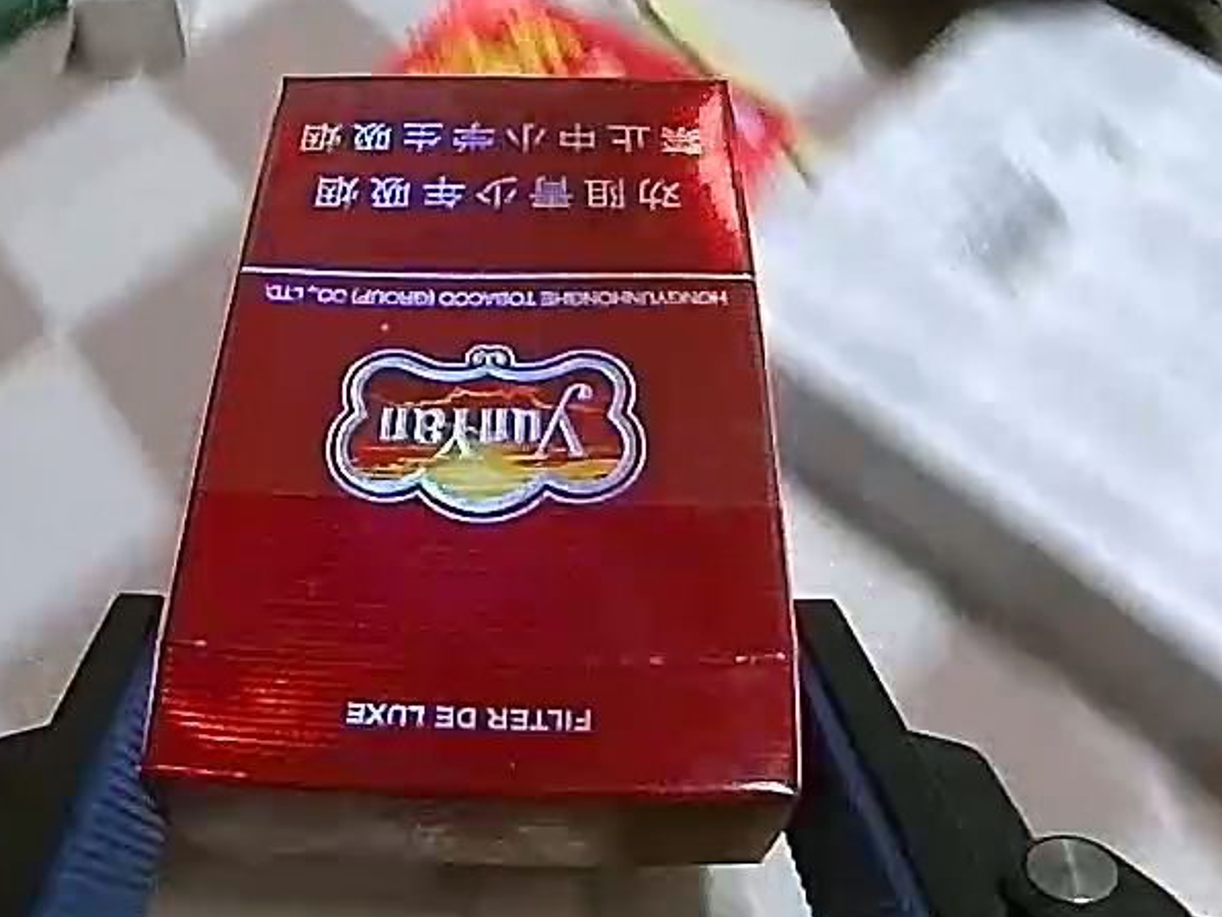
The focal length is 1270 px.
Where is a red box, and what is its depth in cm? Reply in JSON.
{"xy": [474, 610], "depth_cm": 10.4}
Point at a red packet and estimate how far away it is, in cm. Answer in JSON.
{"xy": [497, 25], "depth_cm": 21.6}
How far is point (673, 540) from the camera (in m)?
0.107
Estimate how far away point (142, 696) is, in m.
0.103
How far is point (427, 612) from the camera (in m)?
0.104
